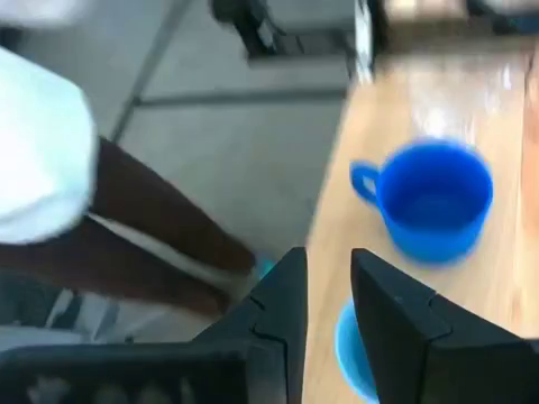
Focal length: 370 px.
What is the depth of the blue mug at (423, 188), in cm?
32.2
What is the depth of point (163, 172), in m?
1.903
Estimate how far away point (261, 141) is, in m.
1.780
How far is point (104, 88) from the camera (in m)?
2.446
